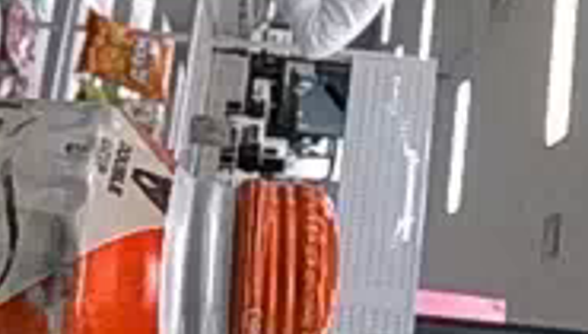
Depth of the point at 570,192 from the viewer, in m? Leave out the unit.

4.23

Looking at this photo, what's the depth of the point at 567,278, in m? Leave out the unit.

4.00

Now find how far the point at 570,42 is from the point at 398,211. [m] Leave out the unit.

3.43

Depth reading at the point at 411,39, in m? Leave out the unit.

8.04

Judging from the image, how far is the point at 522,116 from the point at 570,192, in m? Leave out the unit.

1.22

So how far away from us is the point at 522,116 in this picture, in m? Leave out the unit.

5.34

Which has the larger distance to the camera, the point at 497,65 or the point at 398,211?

point at 497,65

